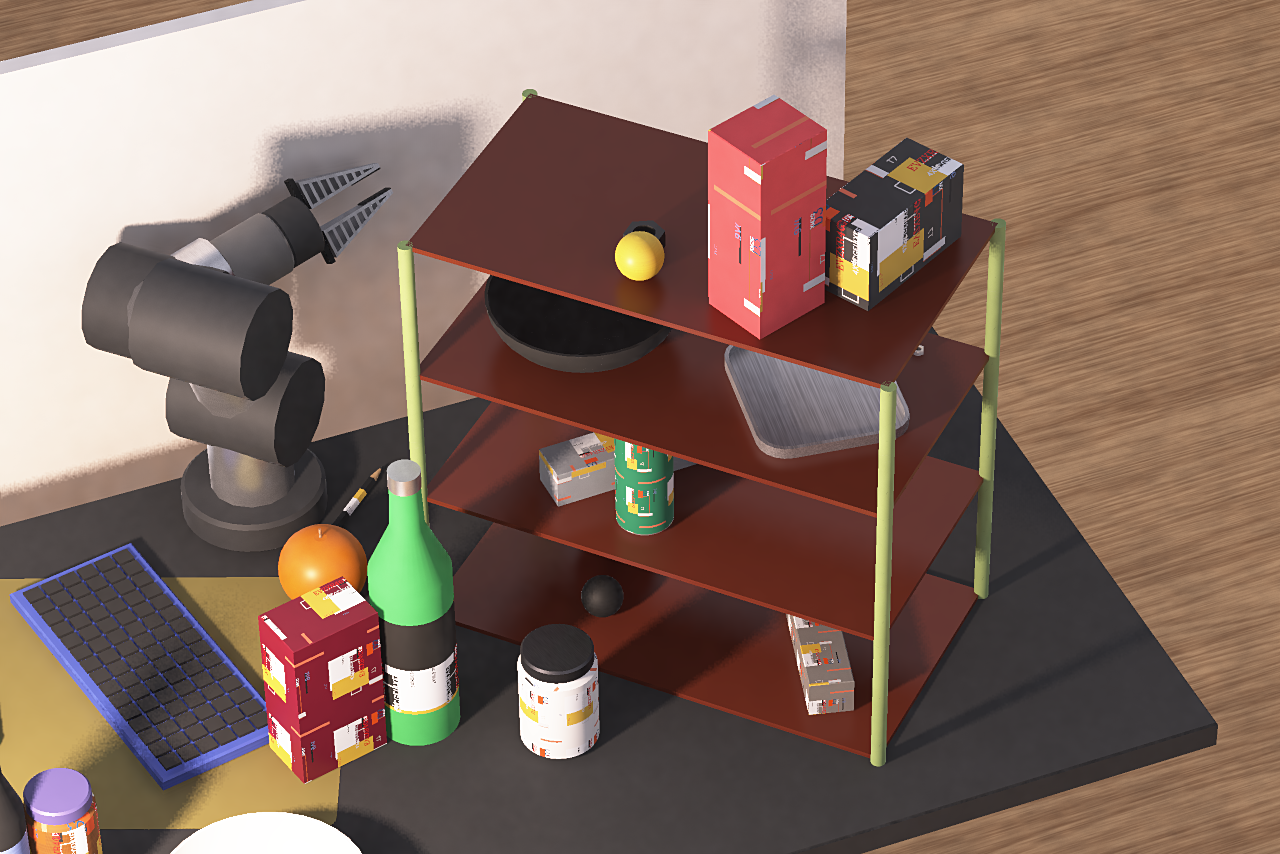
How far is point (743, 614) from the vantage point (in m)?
4.38

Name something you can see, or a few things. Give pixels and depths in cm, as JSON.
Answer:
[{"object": "jar", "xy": [558, 691], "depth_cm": 418.4}]

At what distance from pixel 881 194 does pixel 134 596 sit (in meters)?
0.86

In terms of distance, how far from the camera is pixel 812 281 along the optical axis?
4006mm

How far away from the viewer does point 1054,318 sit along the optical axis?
5700 millimetres

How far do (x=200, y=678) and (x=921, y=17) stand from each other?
216.8cm

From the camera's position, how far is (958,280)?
4.05 m

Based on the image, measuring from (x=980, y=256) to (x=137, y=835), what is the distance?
6.308 ft

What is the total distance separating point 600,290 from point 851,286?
8.61 inches

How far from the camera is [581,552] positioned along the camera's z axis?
4451 mm

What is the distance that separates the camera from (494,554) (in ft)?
14.60

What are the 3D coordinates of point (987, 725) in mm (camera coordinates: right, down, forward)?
(318, 273, 4272)

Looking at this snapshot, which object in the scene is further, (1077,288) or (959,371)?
(1077,288)

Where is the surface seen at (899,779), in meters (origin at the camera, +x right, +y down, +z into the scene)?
(0.235, 0.319, 4.221)

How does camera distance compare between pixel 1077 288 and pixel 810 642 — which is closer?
pixel 810 642

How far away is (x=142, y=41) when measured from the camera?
4422mm

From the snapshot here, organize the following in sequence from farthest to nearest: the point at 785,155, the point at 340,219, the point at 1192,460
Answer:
the point at 1192,460, the point at 340,219, the point at 785,155

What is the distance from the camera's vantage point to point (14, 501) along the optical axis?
4.71 meters
